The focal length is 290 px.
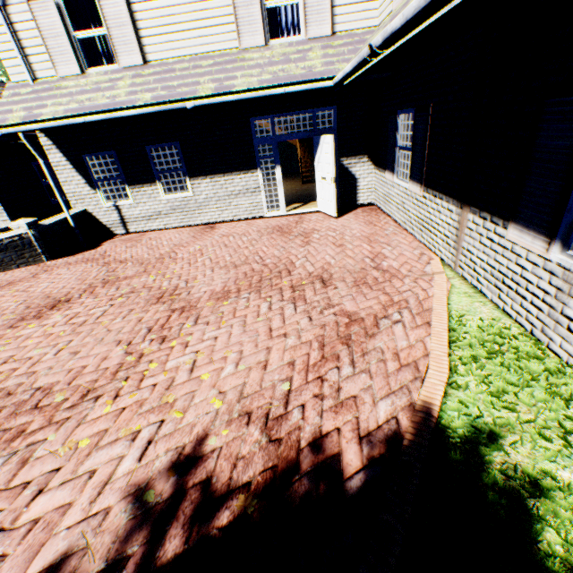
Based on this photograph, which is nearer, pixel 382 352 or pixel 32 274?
pixel 382 352

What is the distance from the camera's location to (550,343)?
3205 mm

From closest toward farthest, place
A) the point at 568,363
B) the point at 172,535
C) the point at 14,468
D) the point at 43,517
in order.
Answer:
the point at 172,535 → the point at 43,517 → the point at 14,468 → the point at 568,363

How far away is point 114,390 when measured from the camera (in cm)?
325

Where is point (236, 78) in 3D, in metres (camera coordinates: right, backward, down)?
(-1.25, -7.18, -5.22)

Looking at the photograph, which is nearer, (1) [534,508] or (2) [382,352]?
(1) [534,508]

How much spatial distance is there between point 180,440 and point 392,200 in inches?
292

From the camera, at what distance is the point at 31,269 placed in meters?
7.39

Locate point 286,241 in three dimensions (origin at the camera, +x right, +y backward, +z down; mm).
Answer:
(-12, -7500, -1184)

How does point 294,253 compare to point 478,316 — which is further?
point 294,253

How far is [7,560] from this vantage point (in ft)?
6.38

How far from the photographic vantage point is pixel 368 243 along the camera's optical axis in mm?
6742

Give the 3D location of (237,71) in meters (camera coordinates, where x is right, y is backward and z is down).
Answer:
(-1.24, -7.28, -5.47)

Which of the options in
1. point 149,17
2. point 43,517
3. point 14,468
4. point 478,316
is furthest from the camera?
point 149,17

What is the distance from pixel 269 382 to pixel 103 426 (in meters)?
1.68

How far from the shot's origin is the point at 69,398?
3.21 meters

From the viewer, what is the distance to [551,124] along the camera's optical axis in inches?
113

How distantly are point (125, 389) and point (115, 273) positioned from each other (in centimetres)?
426

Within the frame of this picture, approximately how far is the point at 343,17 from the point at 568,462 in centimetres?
972

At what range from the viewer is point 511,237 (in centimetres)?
358

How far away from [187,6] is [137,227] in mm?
6299

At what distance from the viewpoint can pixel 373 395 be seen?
9.43 feet

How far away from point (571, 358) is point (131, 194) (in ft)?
35.8
